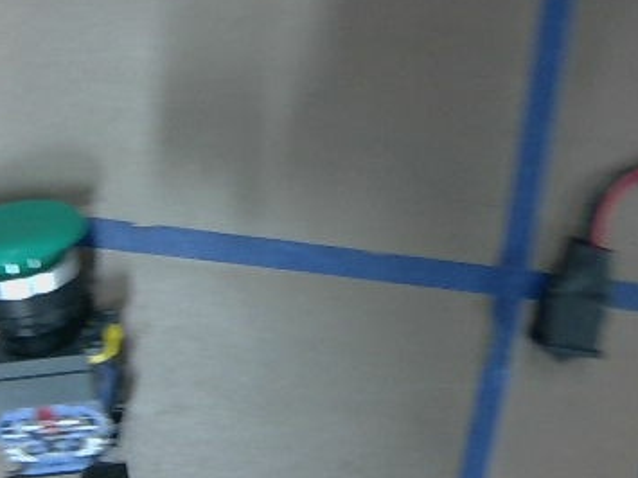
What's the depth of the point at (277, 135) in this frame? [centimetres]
About 25.9 centimetres
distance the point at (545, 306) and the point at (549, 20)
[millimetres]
About 92 millimetres
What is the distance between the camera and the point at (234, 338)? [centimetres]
About 28.0 centimetres
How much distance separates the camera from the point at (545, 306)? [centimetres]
About 27.6 centimetres
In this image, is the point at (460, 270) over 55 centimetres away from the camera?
No
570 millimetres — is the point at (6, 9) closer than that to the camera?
Yes
